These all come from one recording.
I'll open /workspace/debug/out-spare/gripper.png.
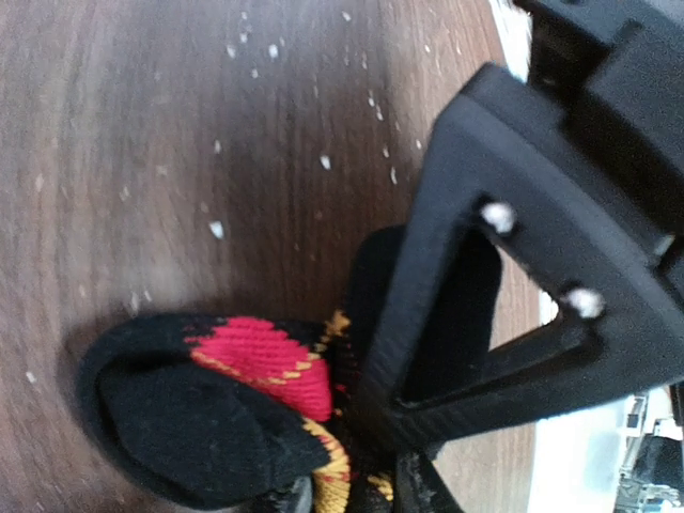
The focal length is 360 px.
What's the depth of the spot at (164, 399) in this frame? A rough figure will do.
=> 6 centimetres.
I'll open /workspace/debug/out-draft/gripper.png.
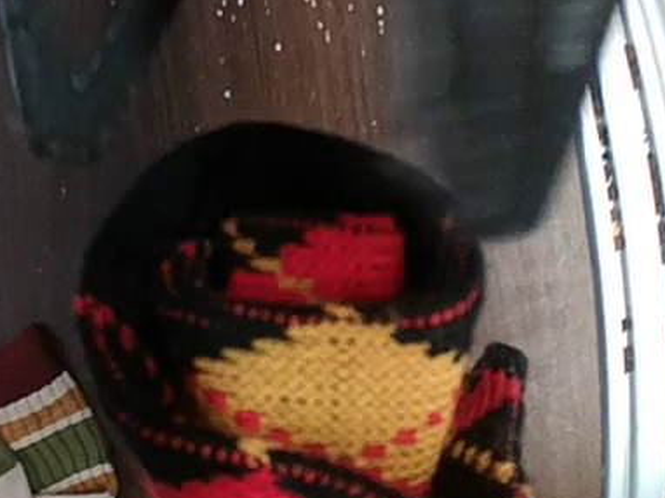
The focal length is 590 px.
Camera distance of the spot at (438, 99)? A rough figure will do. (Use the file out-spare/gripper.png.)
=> 15 centimetres.
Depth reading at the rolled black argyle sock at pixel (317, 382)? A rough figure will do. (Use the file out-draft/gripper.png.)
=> 6 centimetres.
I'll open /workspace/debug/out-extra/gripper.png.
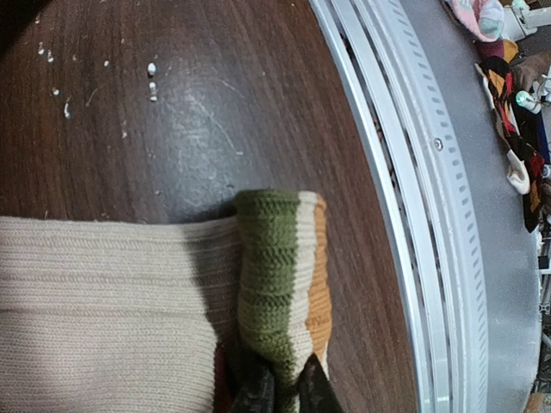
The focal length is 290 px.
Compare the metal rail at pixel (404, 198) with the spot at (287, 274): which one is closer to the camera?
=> The spot at (287, 274).
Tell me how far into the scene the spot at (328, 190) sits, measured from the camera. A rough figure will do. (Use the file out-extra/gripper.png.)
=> 13 centimetres.
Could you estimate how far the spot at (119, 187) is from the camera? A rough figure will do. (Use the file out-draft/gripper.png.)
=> 34 centimetres.
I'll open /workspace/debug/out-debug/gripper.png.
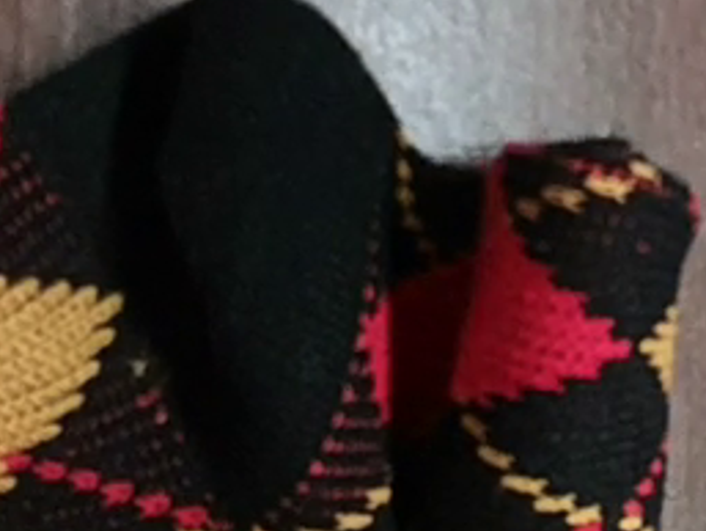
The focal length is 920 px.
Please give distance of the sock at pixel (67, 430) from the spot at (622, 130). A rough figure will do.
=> 8 centimetres.
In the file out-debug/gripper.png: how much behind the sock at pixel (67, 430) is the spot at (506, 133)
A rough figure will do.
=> 3 centimetres.
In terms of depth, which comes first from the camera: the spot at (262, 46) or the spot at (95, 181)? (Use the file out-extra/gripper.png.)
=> The spot at (95, 181).
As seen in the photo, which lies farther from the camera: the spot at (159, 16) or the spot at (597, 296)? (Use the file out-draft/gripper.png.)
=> The spot at (597, 296).
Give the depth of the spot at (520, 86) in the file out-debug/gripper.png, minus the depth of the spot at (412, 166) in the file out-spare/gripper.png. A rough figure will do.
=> -2 centimetres.
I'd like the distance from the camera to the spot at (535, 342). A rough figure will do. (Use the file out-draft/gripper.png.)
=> 32 centimetres.
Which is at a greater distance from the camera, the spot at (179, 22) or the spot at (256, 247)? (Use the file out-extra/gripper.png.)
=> The spot at (179, 22).
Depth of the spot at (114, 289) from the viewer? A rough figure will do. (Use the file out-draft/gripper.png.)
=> 7 centimetres.
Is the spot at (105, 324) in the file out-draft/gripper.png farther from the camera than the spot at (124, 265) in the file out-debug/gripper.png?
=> No.
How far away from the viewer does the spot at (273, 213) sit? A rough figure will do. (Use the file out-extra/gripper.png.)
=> 8 centimetres.
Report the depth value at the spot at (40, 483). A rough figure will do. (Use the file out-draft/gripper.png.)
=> 34 centimetres.
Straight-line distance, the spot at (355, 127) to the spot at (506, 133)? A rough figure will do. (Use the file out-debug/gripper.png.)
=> 3 centimetres.
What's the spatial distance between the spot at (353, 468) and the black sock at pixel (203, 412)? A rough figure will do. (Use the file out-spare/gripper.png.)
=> 4 centimetres.
